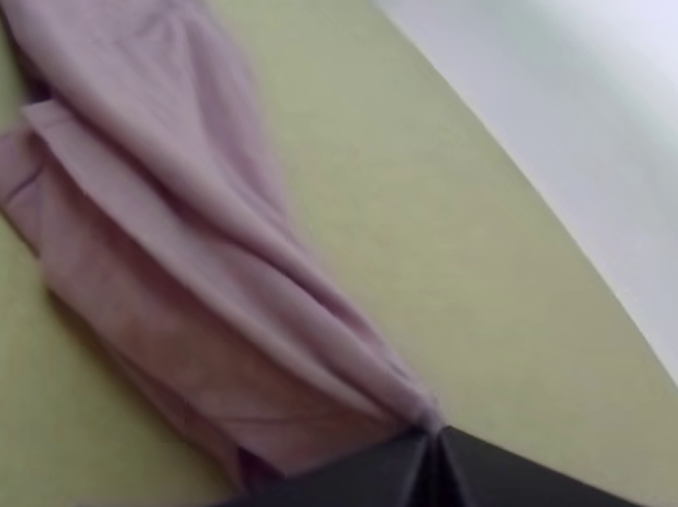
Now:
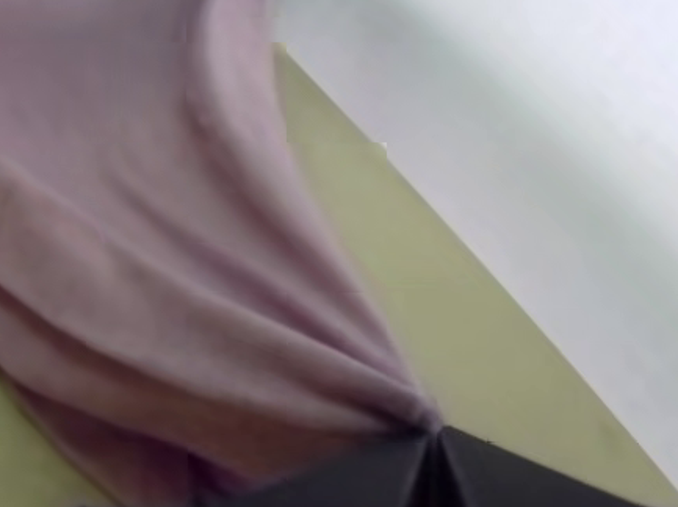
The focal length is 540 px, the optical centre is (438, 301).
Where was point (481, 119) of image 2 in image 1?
[579, 110]
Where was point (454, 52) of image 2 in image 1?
[555, 41]
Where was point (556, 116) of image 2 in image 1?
[655, 113]
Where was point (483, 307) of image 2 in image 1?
[573, 298]
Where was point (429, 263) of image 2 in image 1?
[524, 249]
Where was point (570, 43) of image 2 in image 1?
[672, 41]
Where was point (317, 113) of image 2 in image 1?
[416, 90]
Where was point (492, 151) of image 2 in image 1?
[588, 143]
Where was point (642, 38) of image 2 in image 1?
out of view
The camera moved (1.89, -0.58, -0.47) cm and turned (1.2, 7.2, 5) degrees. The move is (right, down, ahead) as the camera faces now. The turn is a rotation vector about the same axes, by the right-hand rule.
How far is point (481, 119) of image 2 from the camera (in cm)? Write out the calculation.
In image 1: (579, 110)
Lens distortion: too large to triangulate
Depth by eye ~ 59.6 cm
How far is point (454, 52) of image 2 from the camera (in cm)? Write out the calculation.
In image 1: (555, 41)
Lens distortion: too large to triangulate
Depth by eye ~ 59.6 cm
